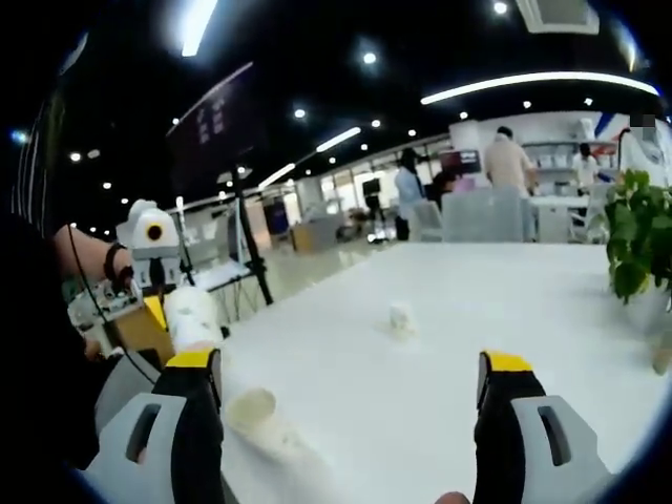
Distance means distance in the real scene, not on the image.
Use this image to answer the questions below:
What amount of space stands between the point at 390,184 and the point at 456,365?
207.79 inches

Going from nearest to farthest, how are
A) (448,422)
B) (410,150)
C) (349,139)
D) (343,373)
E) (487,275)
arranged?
(448,422) → (343,373) → (487,275) → (410,150) → (349,139)

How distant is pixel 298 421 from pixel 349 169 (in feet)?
17.909

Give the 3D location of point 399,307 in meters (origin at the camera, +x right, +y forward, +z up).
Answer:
(0.099, 0.408, -0.098)

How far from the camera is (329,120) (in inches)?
146.96

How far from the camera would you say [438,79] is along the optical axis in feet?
8.381

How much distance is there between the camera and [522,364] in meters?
0.067

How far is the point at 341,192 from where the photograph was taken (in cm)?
529.5

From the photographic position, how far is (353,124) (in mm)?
4075

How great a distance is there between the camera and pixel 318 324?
569 millimetres

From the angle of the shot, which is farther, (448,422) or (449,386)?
(449,386)

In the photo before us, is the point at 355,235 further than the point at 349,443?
Yes

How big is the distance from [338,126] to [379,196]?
186.0 centimetres

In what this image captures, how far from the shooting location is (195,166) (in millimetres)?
676

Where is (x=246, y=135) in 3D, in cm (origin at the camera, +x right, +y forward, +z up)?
(-31.6, 57.5, 37.5)

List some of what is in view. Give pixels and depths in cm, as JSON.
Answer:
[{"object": "tabletop", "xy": [504, 315], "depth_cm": 39.3}, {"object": "small white paper cup", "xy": [400, 318], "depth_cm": 40.2}]

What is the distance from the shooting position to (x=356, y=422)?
0.252 meters

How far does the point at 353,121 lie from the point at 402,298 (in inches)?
172.11
